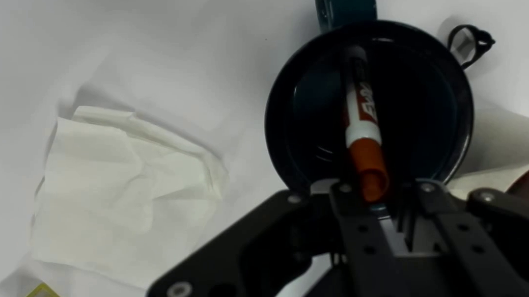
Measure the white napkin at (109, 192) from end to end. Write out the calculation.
Physical span: about 12.1 cm
Endpoints: (45, 175), (207, 220)
Apparent span = sqrt((207 - 45)^2 + (220 - 175)^2) = 168 px
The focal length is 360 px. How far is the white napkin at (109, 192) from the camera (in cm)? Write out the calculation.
Depth = focal length * physical span / apparent span = 360 * 12.1 / 168 = 25.9 cm
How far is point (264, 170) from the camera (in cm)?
27.8
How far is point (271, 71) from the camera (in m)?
0.259
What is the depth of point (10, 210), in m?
0.278
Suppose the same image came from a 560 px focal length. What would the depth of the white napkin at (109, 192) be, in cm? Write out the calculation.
Depth = focal length * physical span / apparent span = 560 * 12.1 / 168 = 40.3 cm
